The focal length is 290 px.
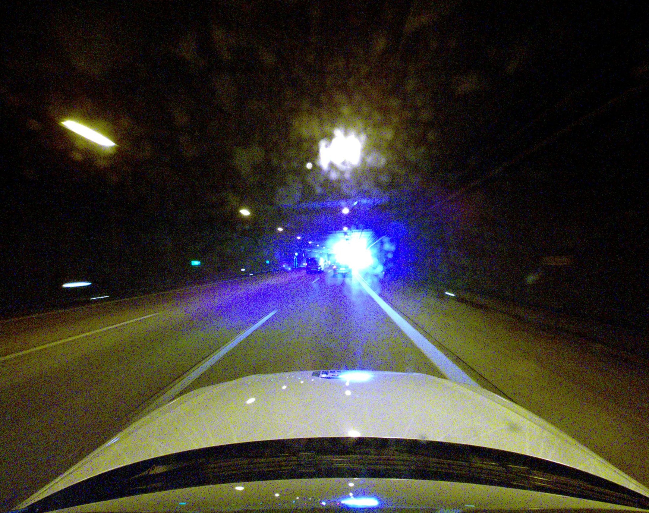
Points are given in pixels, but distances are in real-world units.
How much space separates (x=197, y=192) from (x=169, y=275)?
24.3 feet

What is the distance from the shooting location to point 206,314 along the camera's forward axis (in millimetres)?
8600

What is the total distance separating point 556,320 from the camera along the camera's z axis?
6245 mm

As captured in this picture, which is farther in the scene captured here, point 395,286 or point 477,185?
point 395,286

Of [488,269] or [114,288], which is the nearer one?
[488,269]

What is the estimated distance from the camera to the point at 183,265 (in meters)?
20.6

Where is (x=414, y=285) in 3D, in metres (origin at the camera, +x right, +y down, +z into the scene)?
(5.19, 1.66, 16.79)

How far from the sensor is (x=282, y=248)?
5166 cm

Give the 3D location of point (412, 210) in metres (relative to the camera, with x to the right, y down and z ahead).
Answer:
(5.52, -2.82, 18.22)

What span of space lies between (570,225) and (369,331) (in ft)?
16.7

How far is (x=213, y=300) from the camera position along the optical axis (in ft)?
38.9

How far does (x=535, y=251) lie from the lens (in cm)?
758

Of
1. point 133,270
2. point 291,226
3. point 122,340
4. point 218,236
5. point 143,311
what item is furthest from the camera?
point 291,226

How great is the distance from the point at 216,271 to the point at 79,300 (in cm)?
1415

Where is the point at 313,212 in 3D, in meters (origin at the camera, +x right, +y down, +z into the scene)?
(-0.95, -3.83, 25.82)

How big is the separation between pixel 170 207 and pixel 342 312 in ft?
44.2

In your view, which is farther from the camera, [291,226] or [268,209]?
[291,226]

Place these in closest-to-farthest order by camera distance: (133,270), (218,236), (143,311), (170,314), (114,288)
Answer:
(170,314), (143,311), (114,288), (133,270), (218,236)

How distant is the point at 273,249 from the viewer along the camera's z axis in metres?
45.3

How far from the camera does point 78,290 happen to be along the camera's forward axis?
1238 centimetres

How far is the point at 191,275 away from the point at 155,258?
422 cm

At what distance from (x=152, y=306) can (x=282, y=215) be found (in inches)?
670

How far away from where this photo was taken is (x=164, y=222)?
1878 cm
